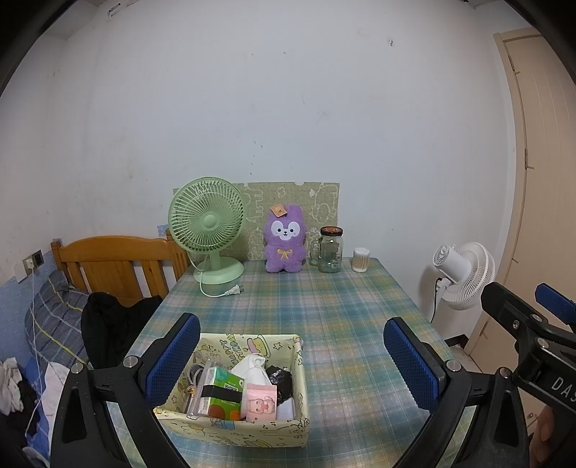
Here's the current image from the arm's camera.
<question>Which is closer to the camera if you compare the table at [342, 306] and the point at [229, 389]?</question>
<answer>The point at [229, 389].</answer>
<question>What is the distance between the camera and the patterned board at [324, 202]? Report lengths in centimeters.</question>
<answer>75.1 centimeters.</answer>
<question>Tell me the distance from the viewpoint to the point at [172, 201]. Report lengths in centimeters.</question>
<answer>49.2 centimeters.</answer>
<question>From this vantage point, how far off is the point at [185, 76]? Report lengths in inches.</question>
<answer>21.2 inches.</answer>
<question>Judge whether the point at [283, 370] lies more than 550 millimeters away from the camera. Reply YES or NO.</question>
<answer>NO.</answer>
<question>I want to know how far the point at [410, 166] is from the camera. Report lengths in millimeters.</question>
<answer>704 millimeters.</answer>
